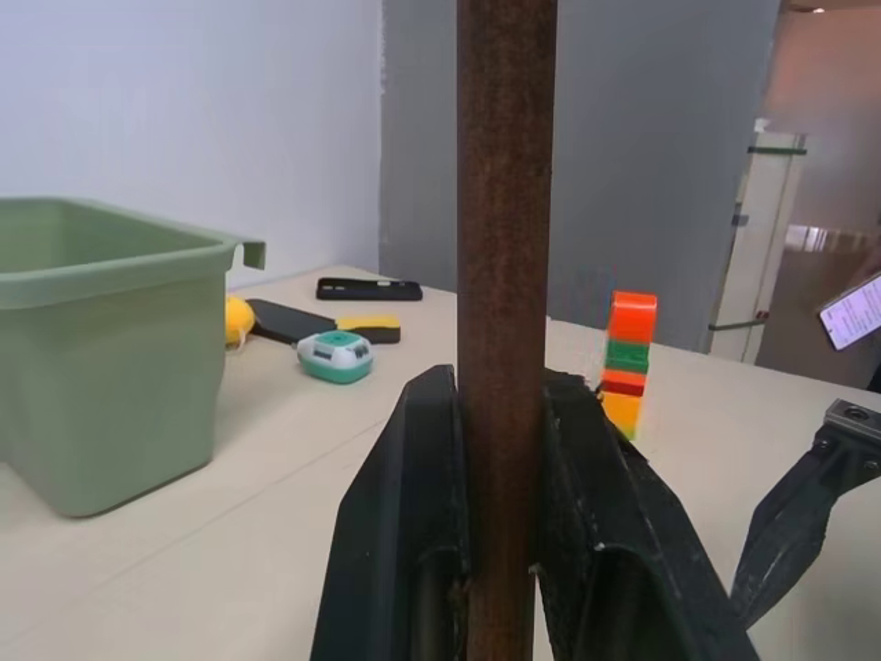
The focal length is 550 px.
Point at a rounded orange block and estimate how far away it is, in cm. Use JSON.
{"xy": [635, 310], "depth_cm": 39.6}
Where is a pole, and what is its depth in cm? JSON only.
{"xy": [505, 35], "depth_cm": 6.5}
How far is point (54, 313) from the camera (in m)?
0.247
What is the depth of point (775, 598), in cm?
15.3
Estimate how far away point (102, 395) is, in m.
0.279
